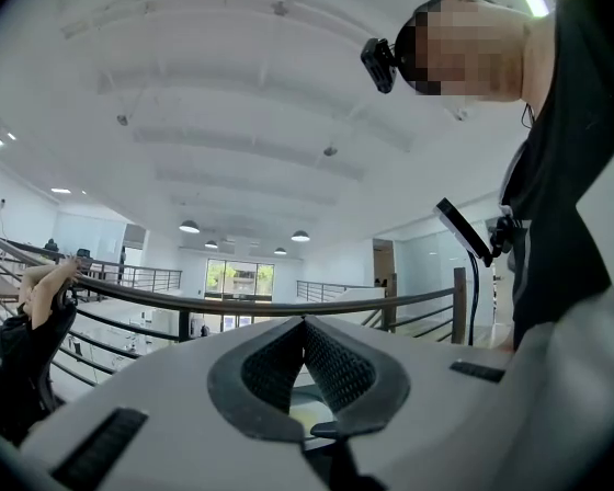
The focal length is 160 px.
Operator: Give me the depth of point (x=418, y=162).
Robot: About 8.9 feet from the camera.
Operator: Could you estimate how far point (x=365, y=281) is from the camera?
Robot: It's roughly 15.1 feet from the lens.
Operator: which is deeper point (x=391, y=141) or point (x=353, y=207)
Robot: Looks like point (x=353, y=207).
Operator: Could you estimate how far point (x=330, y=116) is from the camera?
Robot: Maybe 7.4 feet.
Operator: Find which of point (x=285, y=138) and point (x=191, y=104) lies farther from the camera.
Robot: My answer is point (x=285, y=138).
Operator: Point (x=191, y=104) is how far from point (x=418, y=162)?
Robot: Somewhere around 14.5 feet.
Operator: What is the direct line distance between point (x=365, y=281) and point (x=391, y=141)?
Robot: Straight line: 11.7 feet.
